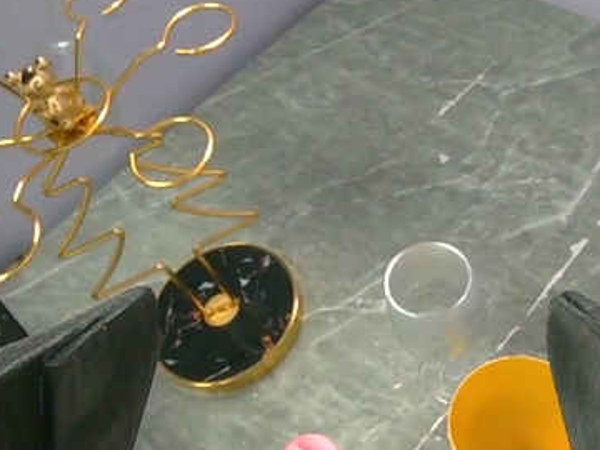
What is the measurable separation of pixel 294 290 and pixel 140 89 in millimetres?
366

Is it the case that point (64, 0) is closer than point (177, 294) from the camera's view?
No

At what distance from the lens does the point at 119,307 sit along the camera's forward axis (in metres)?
0.130

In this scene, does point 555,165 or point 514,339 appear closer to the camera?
point 514,339

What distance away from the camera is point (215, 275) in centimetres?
66.9

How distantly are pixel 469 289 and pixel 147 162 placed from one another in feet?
1.746

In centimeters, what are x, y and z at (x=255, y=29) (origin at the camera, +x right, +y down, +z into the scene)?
(-6.0, -27.1, 92.1)

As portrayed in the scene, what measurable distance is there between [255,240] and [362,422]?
0.778 ft

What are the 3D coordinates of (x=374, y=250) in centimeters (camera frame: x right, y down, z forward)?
(7.6, 2.6, 66.4)

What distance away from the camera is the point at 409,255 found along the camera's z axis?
0.443 m

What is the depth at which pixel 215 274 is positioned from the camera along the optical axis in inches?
26.64

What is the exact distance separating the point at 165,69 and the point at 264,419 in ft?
1.557

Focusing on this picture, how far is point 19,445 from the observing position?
9.2cm

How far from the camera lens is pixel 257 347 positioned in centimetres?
61.8

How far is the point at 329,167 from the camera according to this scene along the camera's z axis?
2.444ft

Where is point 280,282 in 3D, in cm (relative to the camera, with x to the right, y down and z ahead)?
(-1.8, 5.6, 65.1)

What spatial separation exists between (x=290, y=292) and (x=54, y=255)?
12.34 inches

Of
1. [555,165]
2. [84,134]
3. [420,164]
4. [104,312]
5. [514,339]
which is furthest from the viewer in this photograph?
[420,164]

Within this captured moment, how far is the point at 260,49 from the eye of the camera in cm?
93.9

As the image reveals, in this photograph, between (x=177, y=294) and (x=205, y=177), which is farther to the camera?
(x=205, y=177)

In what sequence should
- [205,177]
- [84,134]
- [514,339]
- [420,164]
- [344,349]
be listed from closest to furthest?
[84,134], [514,339], [344,349], [420,164], [205,177]

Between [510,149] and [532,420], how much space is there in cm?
34.2

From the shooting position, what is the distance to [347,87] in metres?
0.810
